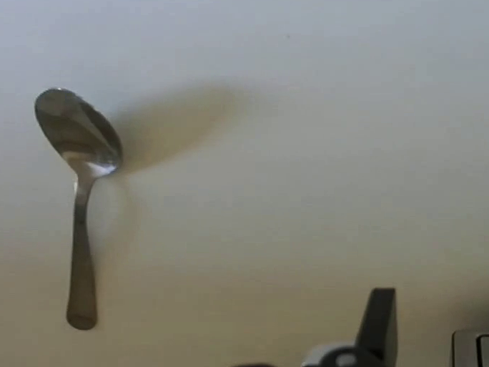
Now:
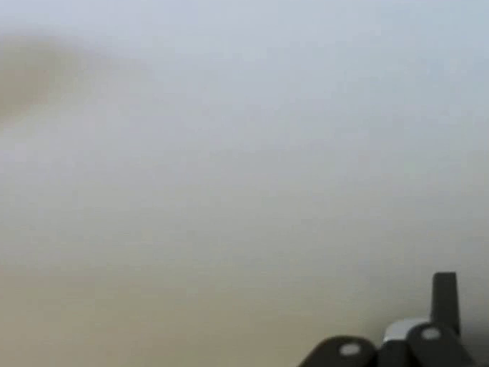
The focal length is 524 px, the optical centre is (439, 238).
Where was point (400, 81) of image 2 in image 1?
[476, 89]
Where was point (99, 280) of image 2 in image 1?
[239, 282]
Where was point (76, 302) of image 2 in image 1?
[220, 304]
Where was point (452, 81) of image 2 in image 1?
out of view
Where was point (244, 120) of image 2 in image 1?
[359, 132]
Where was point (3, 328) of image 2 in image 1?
[161, 332]
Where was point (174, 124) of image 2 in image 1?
[307, 141]
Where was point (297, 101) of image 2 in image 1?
[399, 113]
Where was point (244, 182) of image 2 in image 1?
[357, 184]
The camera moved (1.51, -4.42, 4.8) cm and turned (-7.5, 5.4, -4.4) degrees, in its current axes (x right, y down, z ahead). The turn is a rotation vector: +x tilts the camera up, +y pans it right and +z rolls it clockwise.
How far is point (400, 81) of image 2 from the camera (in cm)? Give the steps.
In image 1: (476, 89)
Lens distortion: small
With the camera's turn undone = (476, 89) rotated by (7.5, -5.4, 4.4) degrees = (442, 14)
Shift in y = 14 - 81 = -67 px
Pixels from centre = 14 - 238 = -224 px
Depth = (focal length * move down - pixels from centre * move ahead) / shift = (524 * (-4.42) - (-224) * 4.8) / (-67) = (-2316.08 - (-1075.2)) / (-67) = -1240.88 / (-67) = 18.5 cm
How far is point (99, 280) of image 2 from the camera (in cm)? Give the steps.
In image 1: (239, 282)
Lens distortion: small
With the camera's turn undone = (239, 282) rotated by (7.5, -5.4, 4.4) degrees = (180, 196)
Shift in y = 196 - 280 = -84 px
Pixels from centre = 196 - 238 = -42 px
Depth = (focal length * move down - pixels from centre * move ahead) / shift = (524 * (-4.42) - (-42) * 4.8) / (-84) = (-2316.08 - (-201.6)) / (-84) = -2114.48 / (-84) = 25.2 cm
